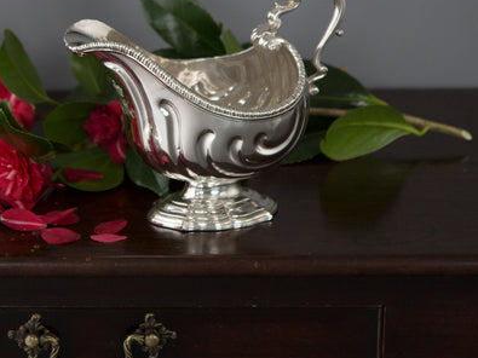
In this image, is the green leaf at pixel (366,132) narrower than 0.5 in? no
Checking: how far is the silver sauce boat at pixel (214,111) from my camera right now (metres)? Roughly 0.998 m from the viewpoint.
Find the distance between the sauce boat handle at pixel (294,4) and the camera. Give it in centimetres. Approximately 104.6 cm.
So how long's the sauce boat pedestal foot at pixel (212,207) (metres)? Around 0.084 m long.
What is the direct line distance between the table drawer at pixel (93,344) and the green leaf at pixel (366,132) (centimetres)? roughly 28.1 cm
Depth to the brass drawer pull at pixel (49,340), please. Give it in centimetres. Close to 100.1 cm.
